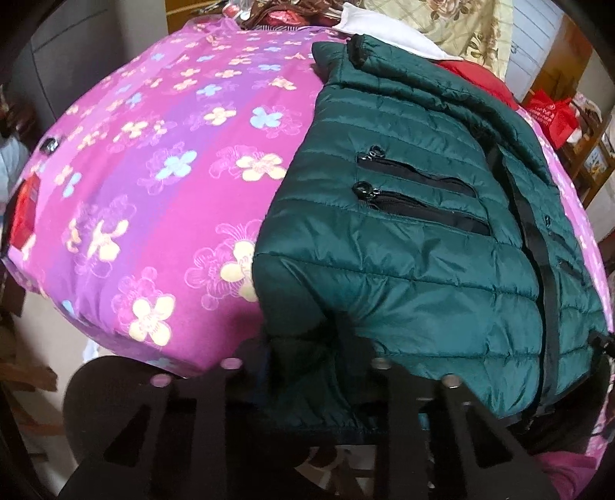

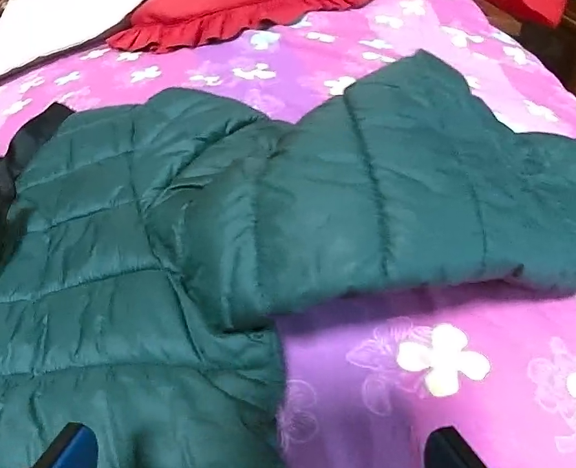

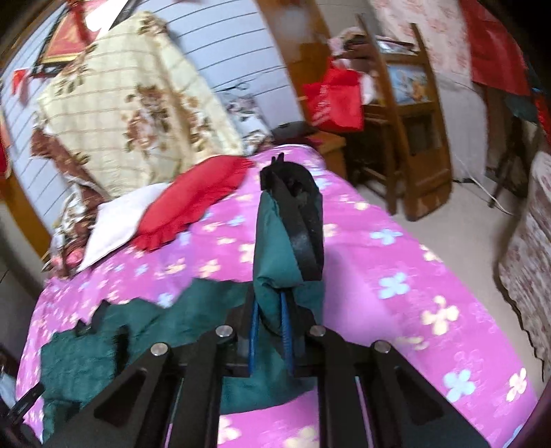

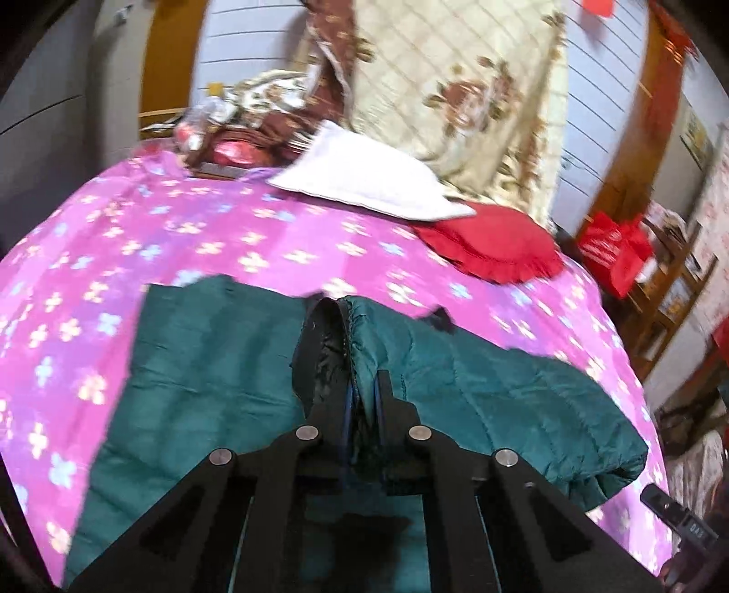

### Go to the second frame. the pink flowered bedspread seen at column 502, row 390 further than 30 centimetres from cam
No

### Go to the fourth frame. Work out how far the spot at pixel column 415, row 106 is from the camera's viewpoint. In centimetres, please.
Roughly 69.8 centimetres

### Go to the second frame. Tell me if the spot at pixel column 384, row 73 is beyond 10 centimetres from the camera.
Yes

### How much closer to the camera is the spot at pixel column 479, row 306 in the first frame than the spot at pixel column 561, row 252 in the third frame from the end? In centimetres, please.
5.9 centimetres

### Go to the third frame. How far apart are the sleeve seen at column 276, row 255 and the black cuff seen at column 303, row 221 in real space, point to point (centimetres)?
Roughly 2.5 centimetres

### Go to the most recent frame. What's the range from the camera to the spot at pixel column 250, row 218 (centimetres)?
Roughly 46.0 centimetres

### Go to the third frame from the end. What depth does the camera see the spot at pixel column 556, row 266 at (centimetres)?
Roughly 16.6 centimetres

